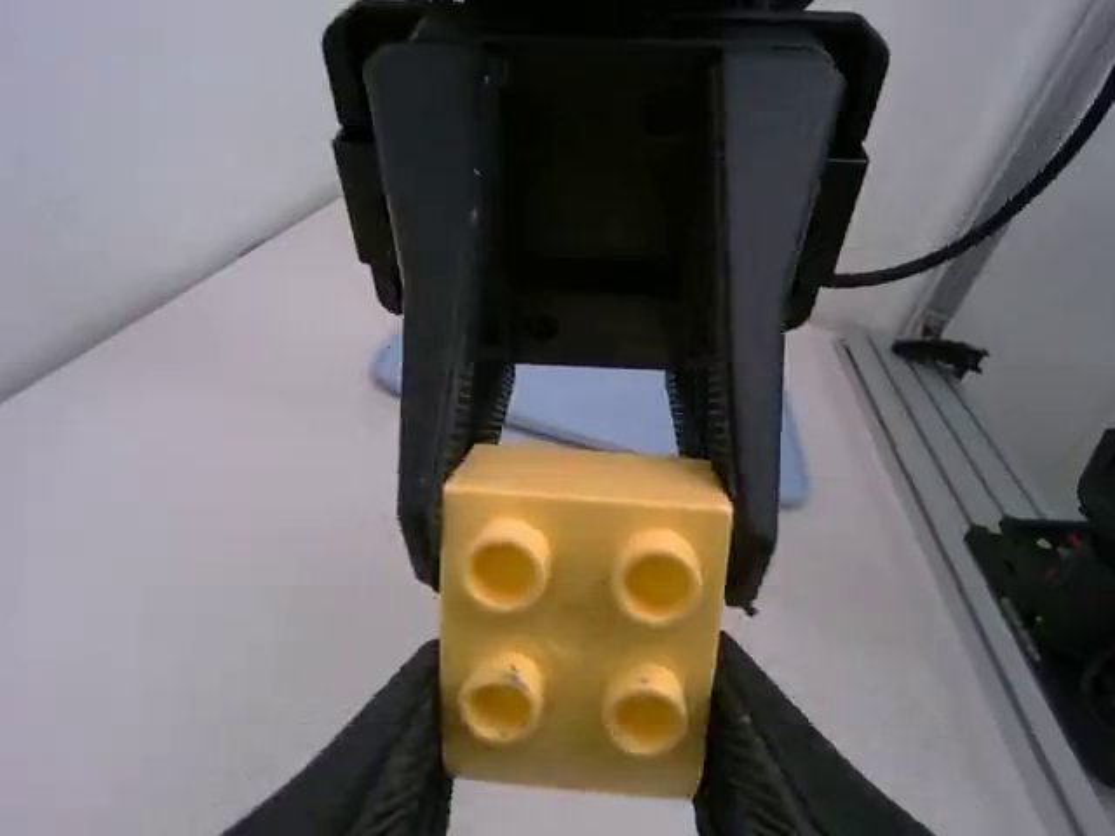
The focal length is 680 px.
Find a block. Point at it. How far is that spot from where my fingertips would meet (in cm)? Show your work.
Where the fingertips would meet: at (575, 671), depth ≈ 9.5 cm
Block: at (586, 556), depth ≈ 7.5 cm
Forward = object depth - fingertip depth = 7.5 - 9.5 = -2.0 cm
Right of the fingertips ≈ 0.1 cm
Down from the fingertips ≈ -2.0 cm
Total distance = sqrt(forward^2 + right^2 + down^2) = sqrt((-2.0)^2 + 0.1^2 + (-2.0)^2) = 2.8 cm
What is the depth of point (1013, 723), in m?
0.422
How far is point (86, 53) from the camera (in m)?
0.452
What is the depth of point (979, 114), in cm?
74.6
